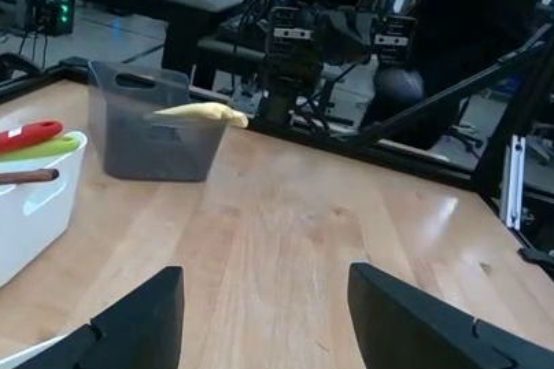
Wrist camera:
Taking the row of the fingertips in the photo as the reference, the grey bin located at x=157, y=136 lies above it.
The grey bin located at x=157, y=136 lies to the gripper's left.
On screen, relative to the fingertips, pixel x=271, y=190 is higher.
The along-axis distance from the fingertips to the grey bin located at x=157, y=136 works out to 36.0 cm.
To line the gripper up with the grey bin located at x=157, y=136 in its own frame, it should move 7.8 cm to the left and 3.8 cm down.
